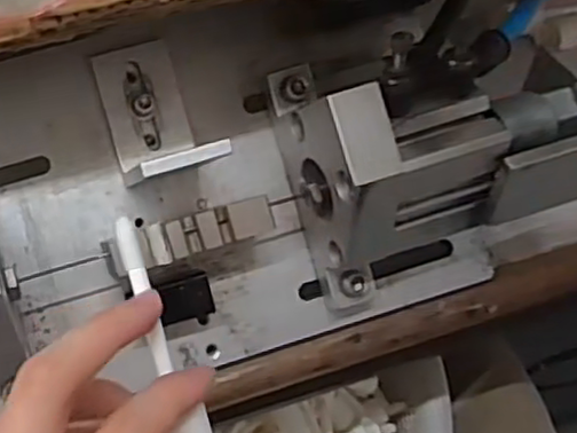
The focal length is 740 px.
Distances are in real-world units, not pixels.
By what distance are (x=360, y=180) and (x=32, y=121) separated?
14.3 centimetres

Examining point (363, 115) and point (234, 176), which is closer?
point (363, 115)

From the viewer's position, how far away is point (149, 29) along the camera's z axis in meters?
0.328

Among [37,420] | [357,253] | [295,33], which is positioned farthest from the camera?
[295,33]

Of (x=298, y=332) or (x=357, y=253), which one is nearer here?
(x=357, y=253)

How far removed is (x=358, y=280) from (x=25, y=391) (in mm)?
183

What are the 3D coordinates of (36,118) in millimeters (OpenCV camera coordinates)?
(-111, -44, 316)

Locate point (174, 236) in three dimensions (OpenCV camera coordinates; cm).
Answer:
(-4.7, 0.8, 30.3)

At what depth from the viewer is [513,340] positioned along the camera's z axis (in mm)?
677

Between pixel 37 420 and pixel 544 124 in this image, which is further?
pixel 544 124

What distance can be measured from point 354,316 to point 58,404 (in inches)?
7.53

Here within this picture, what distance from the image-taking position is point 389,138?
0.294 m

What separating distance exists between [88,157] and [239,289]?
92 mm

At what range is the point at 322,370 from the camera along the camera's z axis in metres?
0.369

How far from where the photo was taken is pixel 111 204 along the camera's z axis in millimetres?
327

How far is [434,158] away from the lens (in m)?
0.305

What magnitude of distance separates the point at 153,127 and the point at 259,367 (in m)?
0.121

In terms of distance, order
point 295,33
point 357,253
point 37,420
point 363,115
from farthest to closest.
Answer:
1. point 295,33
2. point 357,253
3. point 363,115
4. point 37,420

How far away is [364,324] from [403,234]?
5.9 cm

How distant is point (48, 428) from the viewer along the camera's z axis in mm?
194

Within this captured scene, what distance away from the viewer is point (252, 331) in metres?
0.348

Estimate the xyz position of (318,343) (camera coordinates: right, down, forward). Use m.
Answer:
(0.013, 0.059, 0.362)

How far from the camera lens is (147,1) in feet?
0.800
